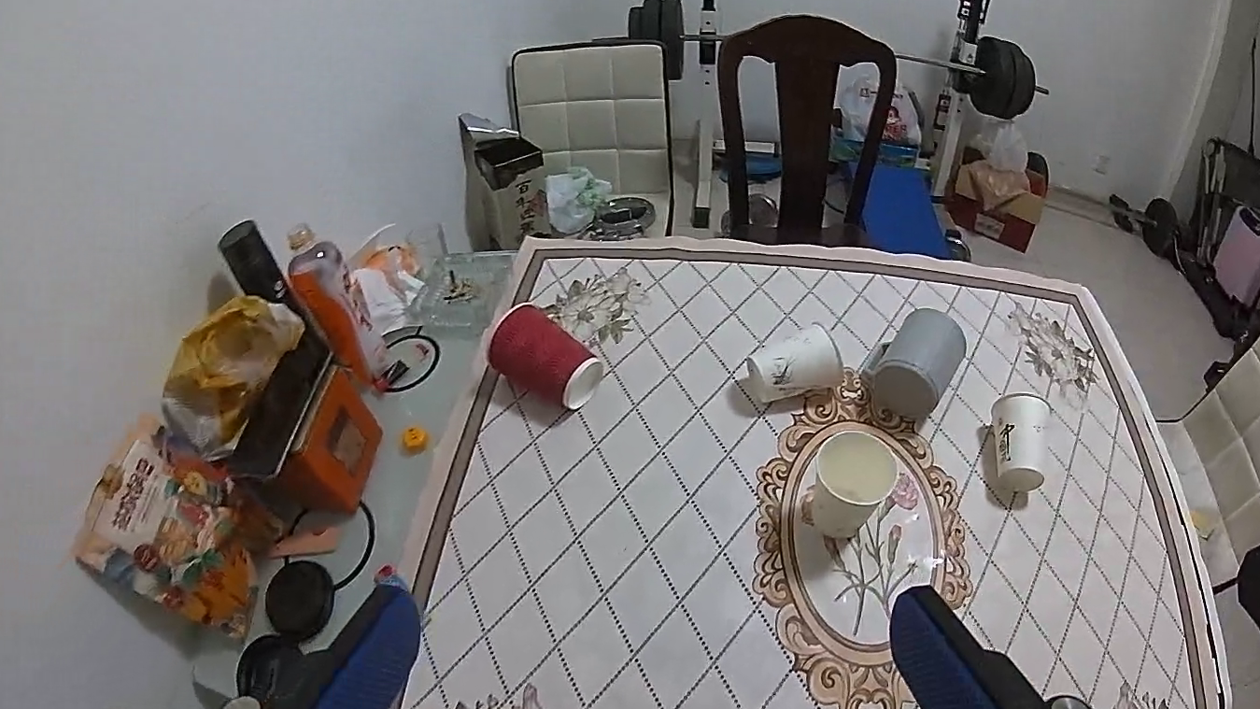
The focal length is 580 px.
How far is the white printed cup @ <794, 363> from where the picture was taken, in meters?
~0.597 m
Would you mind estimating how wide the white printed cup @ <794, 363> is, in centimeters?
~6.4 cm
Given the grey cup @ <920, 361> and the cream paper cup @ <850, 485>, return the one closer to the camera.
The cream paper cup
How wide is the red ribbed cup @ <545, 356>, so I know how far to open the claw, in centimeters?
~8.7 cm
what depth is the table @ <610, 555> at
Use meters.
~0.536 m
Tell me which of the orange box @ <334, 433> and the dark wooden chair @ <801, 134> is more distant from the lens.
The dark wooden chair
